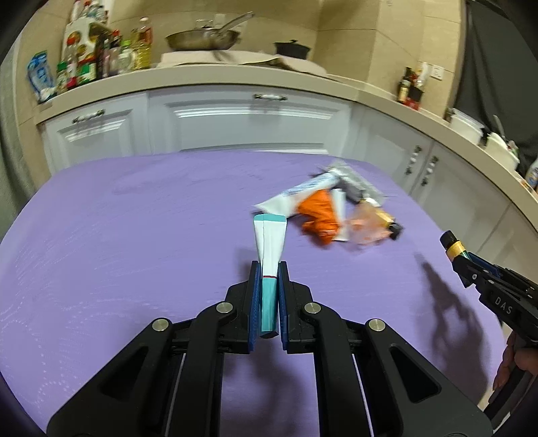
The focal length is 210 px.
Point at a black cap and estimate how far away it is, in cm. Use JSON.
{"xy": [395, 228], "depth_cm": 24.1}
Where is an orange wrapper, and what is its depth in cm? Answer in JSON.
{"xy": [316, 207], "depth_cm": 22.3}
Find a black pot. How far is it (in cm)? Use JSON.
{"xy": [290, 49], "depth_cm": 73.8}
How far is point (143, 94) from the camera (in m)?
0.45
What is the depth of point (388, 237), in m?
0.25
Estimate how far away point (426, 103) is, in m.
0.84
